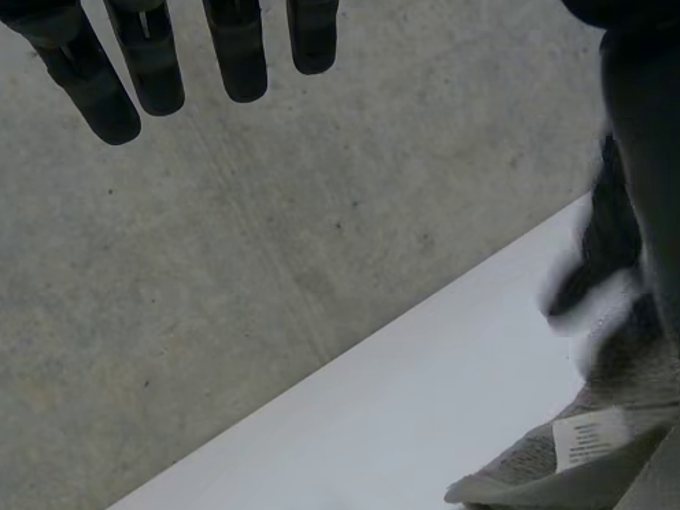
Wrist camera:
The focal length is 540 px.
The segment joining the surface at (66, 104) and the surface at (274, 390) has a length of 42 cm.
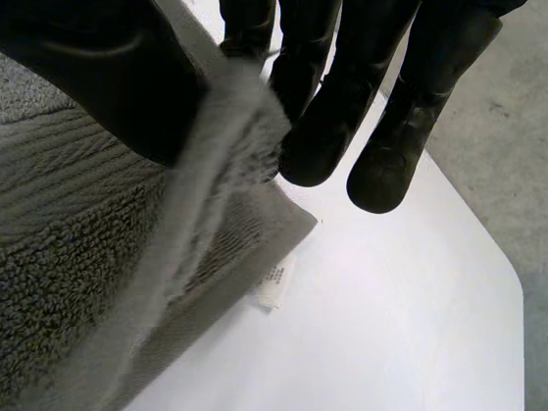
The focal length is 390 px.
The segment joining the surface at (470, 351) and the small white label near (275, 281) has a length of 24 cm.
